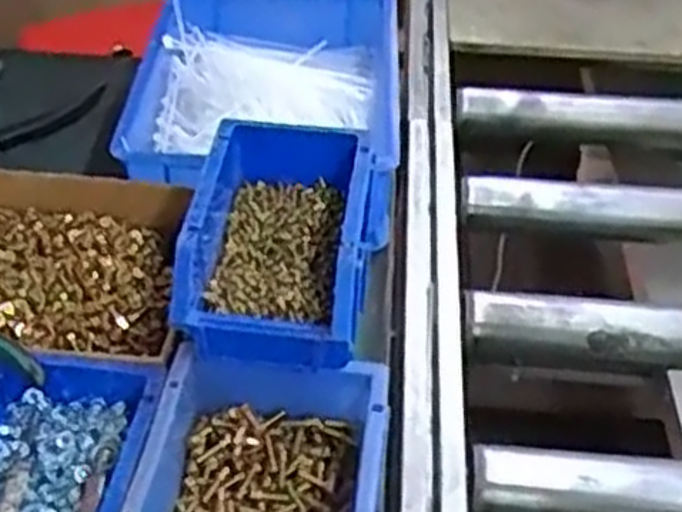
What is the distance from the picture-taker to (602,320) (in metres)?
0.758

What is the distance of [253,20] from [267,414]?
45.7 centimetres

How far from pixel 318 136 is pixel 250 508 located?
0.798ft

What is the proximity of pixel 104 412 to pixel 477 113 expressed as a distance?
1.768 ft

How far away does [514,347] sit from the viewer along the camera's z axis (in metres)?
0.776

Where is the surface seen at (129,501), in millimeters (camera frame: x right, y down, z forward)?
(-103, 120, 482)

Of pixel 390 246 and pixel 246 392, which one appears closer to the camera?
pixel 246 392

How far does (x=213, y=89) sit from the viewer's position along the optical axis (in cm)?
81.5

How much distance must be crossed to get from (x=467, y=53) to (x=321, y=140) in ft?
1.420

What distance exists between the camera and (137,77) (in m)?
0.784

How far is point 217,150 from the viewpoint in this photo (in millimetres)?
614

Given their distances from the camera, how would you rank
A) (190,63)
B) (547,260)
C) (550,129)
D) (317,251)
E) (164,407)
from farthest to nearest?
(547,260) → (550,129) → (190,63) → (317,251) → (164,407)

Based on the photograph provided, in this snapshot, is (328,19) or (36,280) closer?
(36,280)

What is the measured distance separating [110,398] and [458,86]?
1.878ft

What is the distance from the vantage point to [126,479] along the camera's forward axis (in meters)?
0.504

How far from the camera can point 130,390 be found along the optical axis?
1.866ft

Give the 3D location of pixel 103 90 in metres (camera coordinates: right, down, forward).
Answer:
(-0.218, -0.152, 0.898)

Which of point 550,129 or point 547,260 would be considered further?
point 547,260

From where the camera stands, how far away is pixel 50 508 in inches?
20.85

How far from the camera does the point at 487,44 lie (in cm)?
104.2

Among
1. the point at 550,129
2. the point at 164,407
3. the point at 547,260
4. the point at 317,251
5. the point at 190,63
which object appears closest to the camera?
the point at 164,407

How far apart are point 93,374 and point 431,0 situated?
68.9 centimetres

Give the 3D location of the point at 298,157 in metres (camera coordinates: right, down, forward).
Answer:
(-0.028, -0.065, 0.652)
